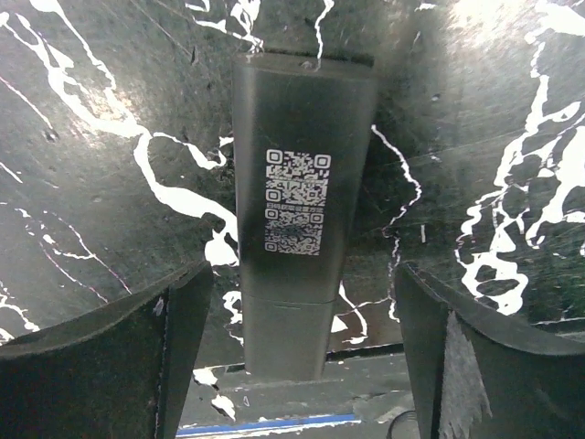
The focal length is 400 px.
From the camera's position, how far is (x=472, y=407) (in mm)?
74

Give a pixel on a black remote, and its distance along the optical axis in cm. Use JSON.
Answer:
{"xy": [304, 210], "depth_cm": 12.7}

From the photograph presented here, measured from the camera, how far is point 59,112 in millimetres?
130

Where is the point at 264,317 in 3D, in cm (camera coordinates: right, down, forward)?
(-1.2, 4.2, 17.0)

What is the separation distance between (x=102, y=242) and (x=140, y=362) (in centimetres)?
8.8

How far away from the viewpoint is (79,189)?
0.15 metres

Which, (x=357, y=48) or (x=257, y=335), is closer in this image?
(x=357, y=48)

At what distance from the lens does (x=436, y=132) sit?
0.401 ft

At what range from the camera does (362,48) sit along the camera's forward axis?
10.9cm

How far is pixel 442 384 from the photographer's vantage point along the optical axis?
9.1 centimetres

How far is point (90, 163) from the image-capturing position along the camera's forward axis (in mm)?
142

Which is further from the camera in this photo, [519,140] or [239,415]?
[239,415]

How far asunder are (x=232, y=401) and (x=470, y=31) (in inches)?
9.25

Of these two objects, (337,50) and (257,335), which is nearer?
(337,50)

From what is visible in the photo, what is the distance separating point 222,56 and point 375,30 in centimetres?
4.3

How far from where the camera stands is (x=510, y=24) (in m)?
0.10

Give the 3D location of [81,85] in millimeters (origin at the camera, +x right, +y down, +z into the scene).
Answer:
(-63, -40, 124)

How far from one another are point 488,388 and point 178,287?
8.5 cm
